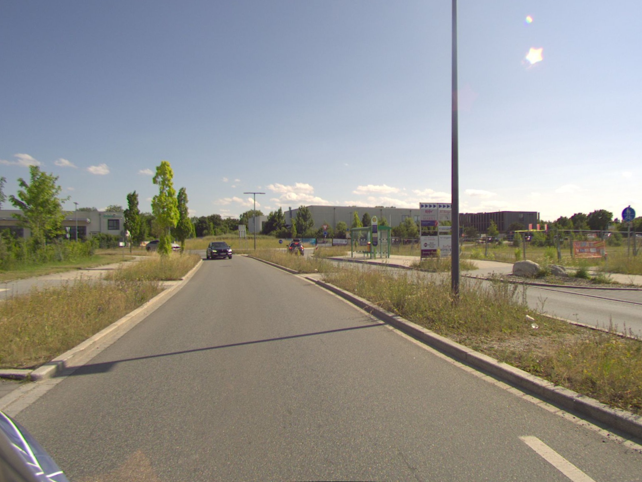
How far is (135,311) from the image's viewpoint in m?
8.76

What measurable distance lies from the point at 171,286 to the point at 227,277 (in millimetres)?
3856

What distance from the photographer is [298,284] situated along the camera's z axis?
568 inches

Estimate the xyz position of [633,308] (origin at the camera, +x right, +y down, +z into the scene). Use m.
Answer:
(6.82, 1.43, 8.44)

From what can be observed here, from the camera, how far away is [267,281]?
15975 millimetres

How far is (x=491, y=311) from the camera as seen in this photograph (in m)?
6.51

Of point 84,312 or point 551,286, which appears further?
point 551,286

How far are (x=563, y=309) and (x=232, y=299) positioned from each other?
798cm

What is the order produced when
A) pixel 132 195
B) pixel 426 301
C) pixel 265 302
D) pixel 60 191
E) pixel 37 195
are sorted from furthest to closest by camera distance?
1. pixel 132 195
2. pixel 60 191
3. pixel 37 195
4. pixel 265 302
5. pixel 426 301

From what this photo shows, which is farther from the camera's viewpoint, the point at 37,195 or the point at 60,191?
the point at 60,191

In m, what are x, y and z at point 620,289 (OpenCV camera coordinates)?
(8.49, 1.35, 10.99)

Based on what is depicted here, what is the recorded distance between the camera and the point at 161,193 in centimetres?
2366

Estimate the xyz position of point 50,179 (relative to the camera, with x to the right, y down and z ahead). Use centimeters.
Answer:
(-2240, -493, 3427)

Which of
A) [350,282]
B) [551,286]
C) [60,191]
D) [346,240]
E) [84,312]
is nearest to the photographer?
[84,312]

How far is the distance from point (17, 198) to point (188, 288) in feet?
69.0

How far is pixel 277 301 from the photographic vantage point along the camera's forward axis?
33.2ft

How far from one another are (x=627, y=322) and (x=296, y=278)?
1164 centimetres

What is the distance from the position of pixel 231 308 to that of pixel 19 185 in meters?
26.2

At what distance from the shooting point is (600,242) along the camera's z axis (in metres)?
22.0

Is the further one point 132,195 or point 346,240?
point 346,240

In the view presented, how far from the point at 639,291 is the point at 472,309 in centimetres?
754

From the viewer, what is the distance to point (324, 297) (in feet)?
34.2

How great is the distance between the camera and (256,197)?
48057mm
